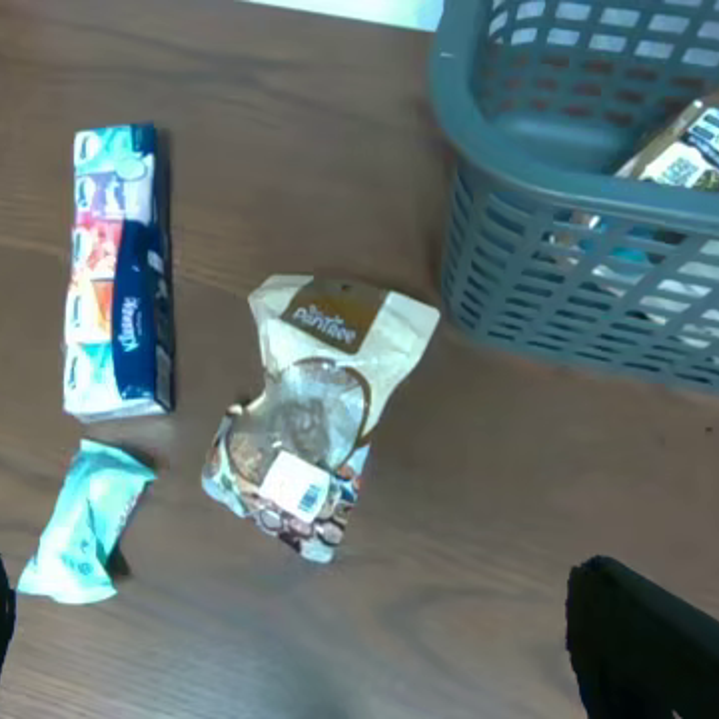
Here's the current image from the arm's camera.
If the small teal packet near x=106, y=480 and the beige snack pouch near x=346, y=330 swapped places, which one would move leftward in the picture, the beige snack pouch or the small teal packet near x=106, y=480?
the beige snack pouch
If the image's left-right axis were reversed, which side of the beige snack pouch would the small teal packet near x=106, y=480 be on: left or right?
right
